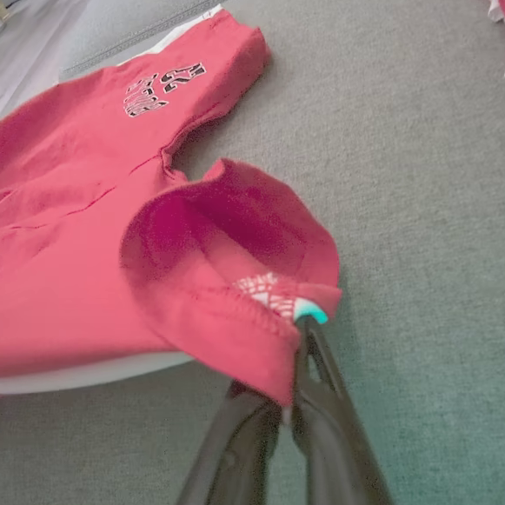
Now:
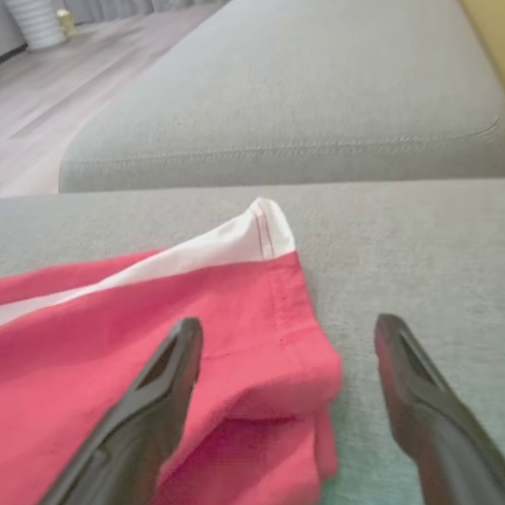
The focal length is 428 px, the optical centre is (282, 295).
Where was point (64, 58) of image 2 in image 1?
[9, 41]
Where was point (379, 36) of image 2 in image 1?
out of view
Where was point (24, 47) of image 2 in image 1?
out of view
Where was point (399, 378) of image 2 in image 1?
on the gripper
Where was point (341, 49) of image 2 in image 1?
out of view
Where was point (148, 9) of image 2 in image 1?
out of view
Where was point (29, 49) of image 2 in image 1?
out of view
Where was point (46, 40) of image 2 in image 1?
out of view
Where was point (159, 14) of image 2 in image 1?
out of view
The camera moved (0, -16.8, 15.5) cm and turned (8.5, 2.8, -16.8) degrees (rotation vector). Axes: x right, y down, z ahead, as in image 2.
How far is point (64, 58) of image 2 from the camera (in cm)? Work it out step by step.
In image 1: (9, 41)
Lens distortion: too large to triangulate
Depth ≈ 262.1 cm
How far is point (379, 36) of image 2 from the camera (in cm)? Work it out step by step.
In image 1: out of view, so can't triangulate
Depth ≈ 57.9 cm
